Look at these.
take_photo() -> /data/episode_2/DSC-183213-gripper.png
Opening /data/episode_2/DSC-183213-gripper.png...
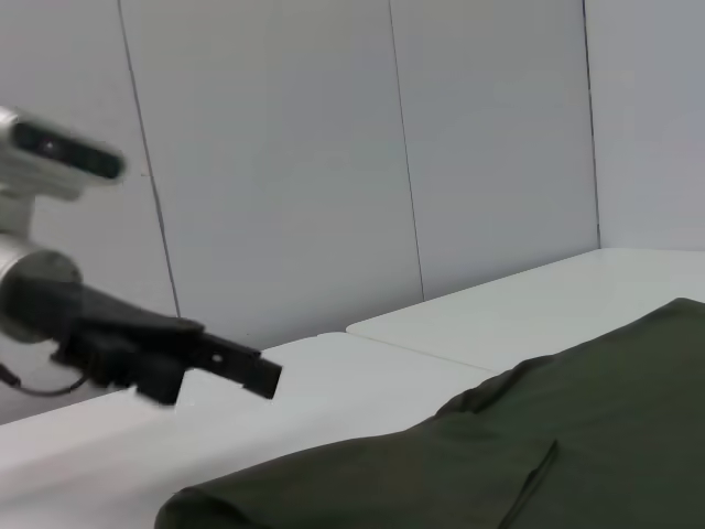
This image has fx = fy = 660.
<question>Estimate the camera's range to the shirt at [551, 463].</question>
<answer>0.479 metres</answer>
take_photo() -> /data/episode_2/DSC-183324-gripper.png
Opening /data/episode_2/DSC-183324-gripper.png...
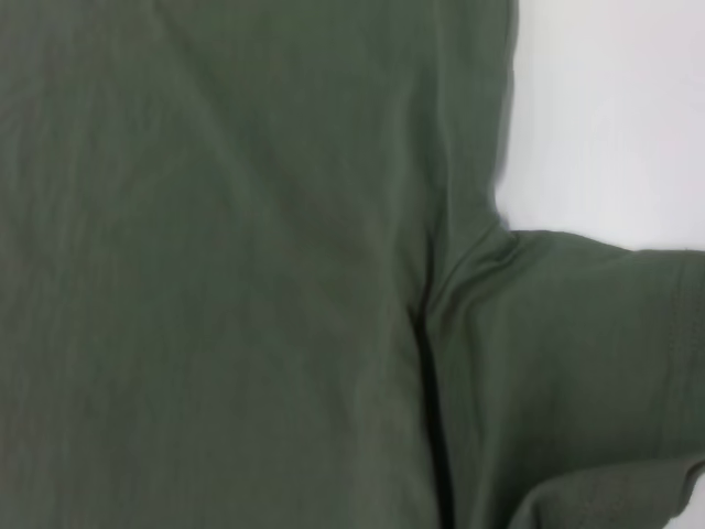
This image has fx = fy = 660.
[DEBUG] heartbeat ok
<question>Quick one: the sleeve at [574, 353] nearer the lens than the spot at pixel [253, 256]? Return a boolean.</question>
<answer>true</answer>
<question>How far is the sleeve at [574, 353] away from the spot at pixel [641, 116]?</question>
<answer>0.095 metres</answer>
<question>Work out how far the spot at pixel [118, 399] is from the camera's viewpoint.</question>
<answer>0.303 metres</answer>
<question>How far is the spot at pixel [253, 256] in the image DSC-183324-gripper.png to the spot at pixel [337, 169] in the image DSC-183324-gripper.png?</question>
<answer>0.055 metres</answer>
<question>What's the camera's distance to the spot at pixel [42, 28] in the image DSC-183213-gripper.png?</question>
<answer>0.801 metres</answer>
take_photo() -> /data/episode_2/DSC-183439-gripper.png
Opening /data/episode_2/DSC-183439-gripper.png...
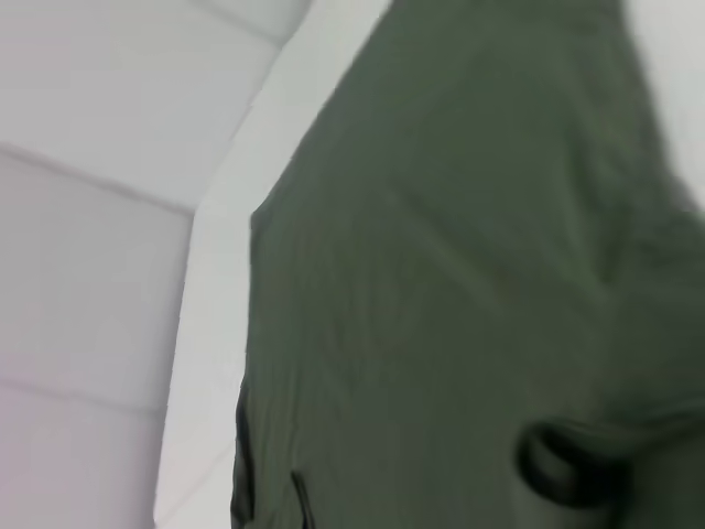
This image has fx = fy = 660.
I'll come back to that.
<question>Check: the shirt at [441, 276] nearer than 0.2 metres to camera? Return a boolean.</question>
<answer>false</answer>
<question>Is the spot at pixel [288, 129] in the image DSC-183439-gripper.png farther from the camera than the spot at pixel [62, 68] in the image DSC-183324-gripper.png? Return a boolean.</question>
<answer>true</answer>
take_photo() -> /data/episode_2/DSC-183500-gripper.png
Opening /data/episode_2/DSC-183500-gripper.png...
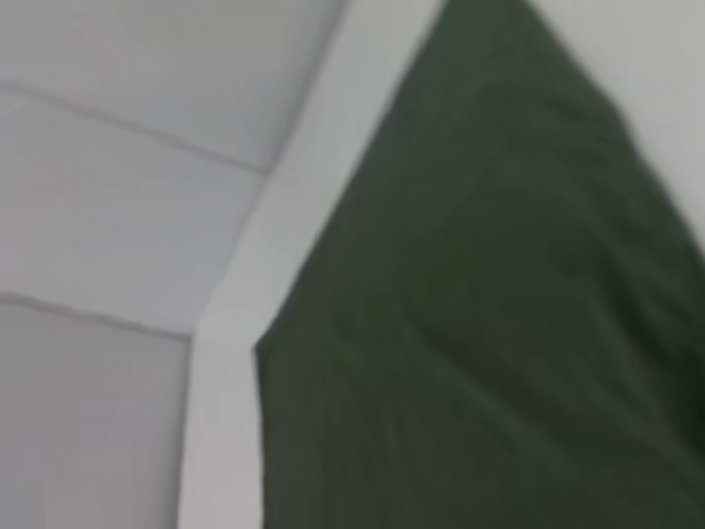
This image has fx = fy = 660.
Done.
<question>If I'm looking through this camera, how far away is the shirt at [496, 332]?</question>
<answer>0.411 metres</answer>
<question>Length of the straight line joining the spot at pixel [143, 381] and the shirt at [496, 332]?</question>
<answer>0.882 metres</answer>
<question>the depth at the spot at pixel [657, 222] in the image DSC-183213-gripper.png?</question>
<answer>1.171 metres</answer>
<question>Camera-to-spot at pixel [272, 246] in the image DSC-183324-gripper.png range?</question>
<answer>0.299 metres</answer>
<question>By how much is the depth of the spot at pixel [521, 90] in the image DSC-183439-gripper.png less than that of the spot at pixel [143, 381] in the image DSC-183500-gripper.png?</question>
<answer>0.742 metres</answer>
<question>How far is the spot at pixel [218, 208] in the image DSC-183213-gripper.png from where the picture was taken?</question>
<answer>0.923 metres</answer>
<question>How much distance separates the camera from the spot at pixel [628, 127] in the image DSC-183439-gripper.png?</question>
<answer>0.314 metres</answer>
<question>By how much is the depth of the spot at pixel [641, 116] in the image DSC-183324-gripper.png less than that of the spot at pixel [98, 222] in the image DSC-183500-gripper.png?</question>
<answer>0.810 metres</answer>
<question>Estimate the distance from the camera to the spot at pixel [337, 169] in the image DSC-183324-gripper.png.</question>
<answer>0.299 metres</answer>
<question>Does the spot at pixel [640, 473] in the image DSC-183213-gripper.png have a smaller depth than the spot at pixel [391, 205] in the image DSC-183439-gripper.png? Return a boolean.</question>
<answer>true</answer>
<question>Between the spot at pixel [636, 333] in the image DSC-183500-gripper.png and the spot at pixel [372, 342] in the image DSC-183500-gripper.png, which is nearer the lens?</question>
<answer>the spot at pixel [636, 333] in the image DSC-183500-gripper.png</answer>
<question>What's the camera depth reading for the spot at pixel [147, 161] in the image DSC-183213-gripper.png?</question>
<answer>0.871 metres</answer>
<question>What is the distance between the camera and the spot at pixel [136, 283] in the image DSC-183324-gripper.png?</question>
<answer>0.328 metres</answer>
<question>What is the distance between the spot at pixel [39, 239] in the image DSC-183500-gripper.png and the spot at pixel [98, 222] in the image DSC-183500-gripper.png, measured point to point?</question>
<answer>0.104 metres</answer>
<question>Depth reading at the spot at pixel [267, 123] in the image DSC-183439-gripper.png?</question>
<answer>0.984 metres</answer>
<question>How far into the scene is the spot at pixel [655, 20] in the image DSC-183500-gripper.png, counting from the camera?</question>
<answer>0.359 metres</answer>
